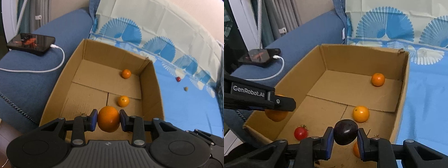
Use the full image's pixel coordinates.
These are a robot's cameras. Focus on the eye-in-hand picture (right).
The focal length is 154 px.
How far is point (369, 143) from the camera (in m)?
0.101
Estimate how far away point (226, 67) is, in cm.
113.3
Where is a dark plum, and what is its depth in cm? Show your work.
Pixel: (345, 131)
Edge pixels: (345, 119), (345, 145)
Apparent span = 145 - 119 = 26 px
Physical span ≈ 2.3 cm
Distance from the camera = focal length × physical span / apparent span = 154 × 2.3 / 26 = 13.6 cm
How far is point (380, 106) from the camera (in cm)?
37.7
